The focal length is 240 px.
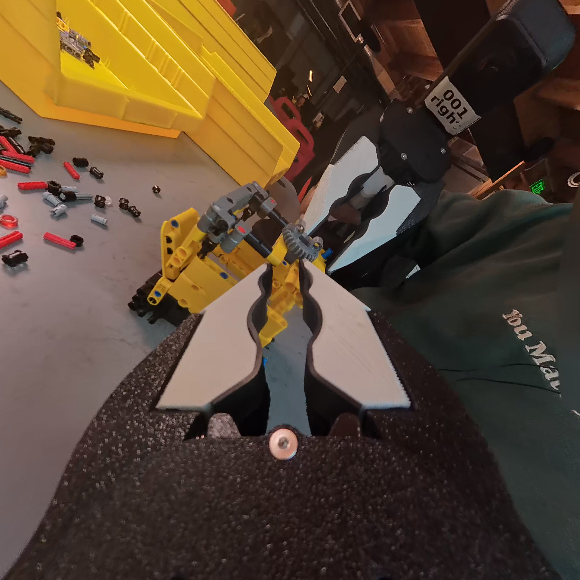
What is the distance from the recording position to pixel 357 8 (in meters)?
4.415

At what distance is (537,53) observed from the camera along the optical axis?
0.426 feet

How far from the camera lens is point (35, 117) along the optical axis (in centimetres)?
21.5

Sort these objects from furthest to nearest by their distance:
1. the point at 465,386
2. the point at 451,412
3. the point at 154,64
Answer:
the point at 154,64 → the point at 465,386 → the point at 451,412

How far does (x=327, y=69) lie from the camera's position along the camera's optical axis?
439.7cm

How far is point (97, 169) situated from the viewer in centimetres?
22.9

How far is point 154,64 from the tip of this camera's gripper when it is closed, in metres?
0.408

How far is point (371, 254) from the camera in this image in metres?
0.521

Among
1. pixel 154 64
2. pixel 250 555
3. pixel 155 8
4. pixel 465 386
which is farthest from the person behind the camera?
pixel 155 8

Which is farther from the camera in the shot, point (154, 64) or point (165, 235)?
point (154, 64)

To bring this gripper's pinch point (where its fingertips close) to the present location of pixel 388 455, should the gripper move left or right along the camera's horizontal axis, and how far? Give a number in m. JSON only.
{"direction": "right", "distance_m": 0.020}

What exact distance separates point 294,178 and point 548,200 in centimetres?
524.2

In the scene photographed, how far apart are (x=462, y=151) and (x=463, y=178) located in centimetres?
55.3

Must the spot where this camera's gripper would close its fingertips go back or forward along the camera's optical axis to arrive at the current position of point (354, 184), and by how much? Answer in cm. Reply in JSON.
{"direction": "forward", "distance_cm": 3.4}

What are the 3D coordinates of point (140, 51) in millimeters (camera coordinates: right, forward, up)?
(-209, 341, 333)

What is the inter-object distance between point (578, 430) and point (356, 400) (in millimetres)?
253

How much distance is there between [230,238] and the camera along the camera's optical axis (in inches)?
5.21

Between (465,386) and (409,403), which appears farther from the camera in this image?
(465,386)

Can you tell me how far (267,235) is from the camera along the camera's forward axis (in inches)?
14.12

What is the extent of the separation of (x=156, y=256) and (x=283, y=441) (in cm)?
20.9

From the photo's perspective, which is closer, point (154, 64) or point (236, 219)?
point (236, 219)

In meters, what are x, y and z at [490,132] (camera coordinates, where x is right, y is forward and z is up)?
(3.107, 3.778, 2.446)

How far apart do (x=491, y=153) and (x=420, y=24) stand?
7.693 feet

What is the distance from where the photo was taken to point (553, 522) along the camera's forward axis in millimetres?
184

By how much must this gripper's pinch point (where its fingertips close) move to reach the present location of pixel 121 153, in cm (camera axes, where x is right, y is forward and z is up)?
(-18.5, 11.4, 13.5)

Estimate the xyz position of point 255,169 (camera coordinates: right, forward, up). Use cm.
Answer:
(-5.9, 41.8, 20.7)
